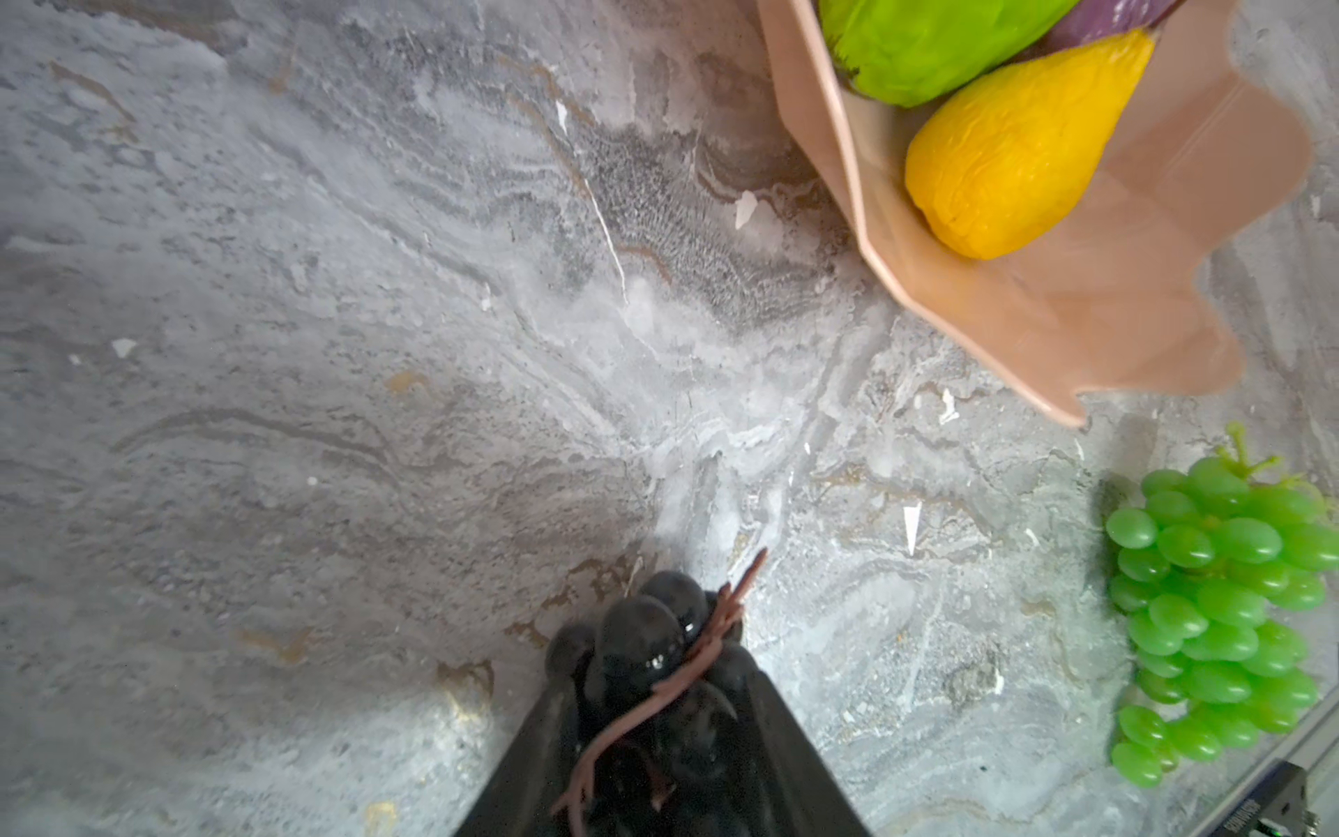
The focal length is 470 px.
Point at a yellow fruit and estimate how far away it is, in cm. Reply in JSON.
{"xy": [1006, 152], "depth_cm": 13.6}
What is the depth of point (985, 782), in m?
0.21
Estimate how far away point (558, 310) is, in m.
0.13
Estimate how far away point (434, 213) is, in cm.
11.8
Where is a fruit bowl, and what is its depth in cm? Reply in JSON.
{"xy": [1081, 315], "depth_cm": 16.8}
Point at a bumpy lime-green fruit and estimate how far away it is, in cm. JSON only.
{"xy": [909, 47], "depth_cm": 13.3}
